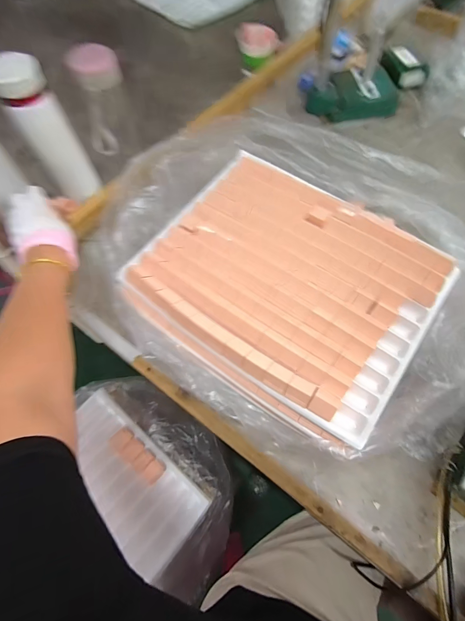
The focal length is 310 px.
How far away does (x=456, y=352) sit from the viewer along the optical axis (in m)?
0.36

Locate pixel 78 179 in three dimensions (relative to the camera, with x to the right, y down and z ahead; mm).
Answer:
(-258, -220, 566)

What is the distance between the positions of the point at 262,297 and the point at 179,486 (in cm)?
36.6

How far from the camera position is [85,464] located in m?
0.56

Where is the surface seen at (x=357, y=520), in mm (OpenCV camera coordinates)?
(161, 270, 374)

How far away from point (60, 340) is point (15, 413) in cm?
10.3

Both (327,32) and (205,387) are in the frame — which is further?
(327,32)

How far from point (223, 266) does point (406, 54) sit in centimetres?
74.8

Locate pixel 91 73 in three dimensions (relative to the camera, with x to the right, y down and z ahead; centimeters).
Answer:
(-20.6, -34.9, 50.4)

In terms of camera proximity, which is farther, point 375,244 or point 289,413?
point 375,244

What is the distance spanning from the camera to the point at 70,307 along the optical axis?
56.4 centimetres

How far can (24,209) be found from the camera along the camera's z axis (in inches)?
18.00

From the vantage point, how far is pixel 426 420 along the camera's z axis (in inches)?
15.13

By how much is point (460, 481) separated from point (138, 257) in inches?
20.35

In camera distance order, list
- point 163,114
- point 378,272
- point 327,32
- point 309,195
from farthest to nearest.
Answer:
point 163,114, point 327,32, point 309,195, point 378,272

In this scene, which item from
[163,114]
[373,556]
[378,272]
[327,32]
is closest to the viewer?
[373,556]

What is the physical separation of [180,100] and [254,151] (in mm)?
391

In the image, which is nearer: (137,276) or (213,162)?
(137,276)

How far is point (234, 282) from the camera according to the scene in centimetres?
43.2

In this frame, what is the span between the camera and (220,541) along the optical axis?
27.55 inches

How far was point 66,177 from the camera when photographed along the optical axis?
1.820 feet

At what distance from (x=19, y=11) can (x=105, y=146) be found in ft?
2.69

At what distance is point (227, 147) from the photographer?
528 mm
